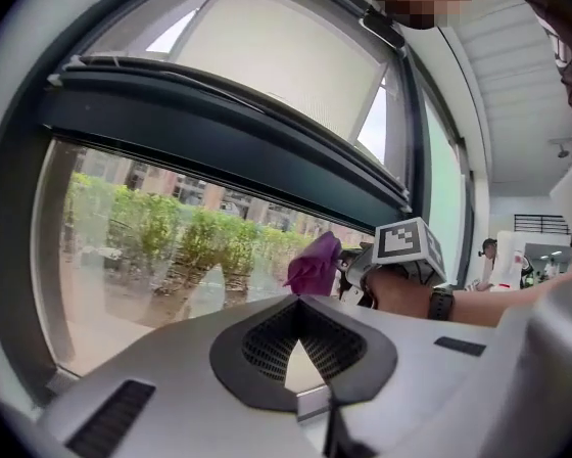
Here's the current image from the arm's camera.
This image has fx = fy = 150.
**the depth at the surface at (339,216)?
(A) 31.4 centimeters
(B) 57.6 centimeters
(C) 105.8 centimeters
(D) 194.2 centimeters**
(A)

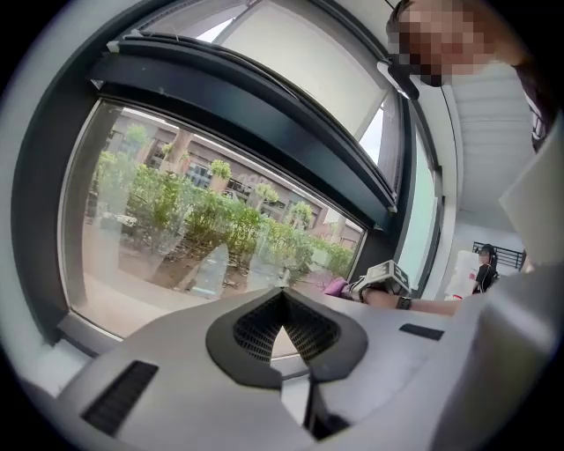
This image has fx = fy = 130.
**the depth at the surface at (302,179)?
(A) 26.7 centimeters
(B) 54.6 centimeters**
(A)

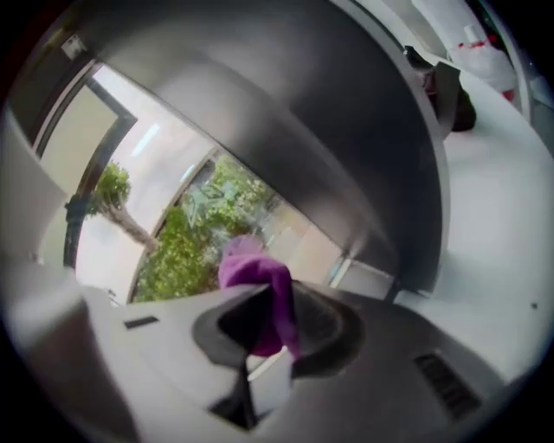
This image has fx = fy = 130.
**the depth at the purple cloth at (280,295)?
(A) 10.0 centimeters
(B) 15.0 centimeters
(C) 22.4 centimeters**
(A)

